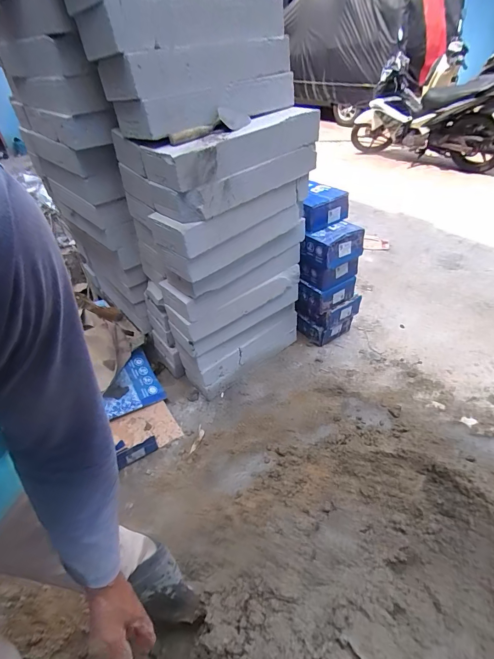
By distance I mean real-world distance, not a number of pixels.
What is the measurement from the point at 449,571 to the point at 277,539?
1.698 ft

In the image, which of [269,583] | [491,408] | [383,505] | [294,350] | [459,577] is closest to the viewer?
[269,583]

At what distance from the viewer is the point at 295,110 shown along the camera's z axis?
1.196 metres

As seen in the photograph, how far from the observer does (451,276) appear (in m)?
2.210

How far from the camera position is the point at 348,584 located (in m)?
0.915

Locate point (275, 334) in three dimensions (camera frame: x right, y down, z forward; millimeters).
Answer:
(136, 25, 1681)

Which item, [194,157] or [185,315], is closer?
[194,157]

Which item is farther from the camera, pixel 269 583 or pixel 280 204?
pixel 280 204

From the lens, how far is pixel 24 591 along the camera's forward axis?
991 mm

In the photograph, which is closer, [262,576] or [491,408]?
[262,576]

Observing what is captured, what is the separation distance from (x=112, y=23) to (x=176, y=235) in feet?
1.686

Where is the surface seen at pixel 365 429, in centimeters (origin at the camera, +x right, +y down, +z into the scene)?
(47.6, 40.1, 140.0)

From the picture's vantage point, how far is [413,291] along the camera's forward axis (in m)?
2.096

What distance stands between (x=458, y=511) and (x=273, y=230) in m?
1.107

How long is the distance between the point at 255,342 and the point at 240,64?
3.377 ft

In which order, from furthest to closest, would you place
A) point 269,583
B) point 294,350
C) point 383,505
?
point 294,350
point 383,505
point 269,583

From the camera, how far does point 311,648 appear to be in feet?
2.519

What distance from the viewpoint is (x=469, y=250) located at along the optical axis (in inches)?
95.35

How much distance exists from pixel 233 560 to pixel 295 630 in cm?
29.2

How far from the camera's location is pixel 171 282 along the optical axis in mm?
1303

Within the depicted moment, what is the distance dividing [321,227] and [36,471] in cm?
141.5

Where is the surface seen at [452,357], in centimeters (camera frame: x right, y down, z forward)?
(99.1, 13.4, 168.3)

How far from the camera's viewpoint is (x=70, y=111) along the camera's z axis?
108.3cm
